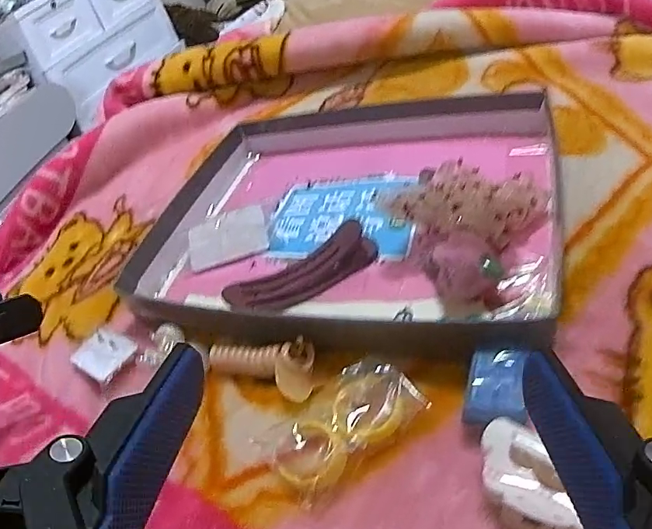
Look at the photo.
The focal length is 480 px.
[INFO] far object pixel (584, 151) vs pixel (197, 229): pixel (197, 229)
[INFO] pixel (78, 307) camera distance: 39.7 centimetres
[INFO] depth diff pixel (583, 62) - pixel (578, 232): 11.8 centimetres
[INFO] depth to pixel (338, 142): 44.3 centimetres
[INFO] distance camera to pixel (212, 6): 192.3 centimetres
[INFO] pixel (584, 151) to pixel (583, 62) straight line: 14.4 centimetres
